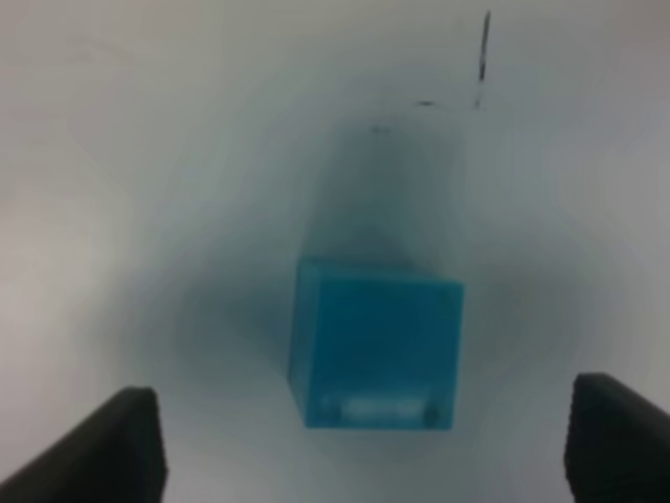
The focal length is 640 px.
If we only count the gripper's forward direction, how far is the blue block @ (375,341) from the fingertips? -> about 3.8 centimeters
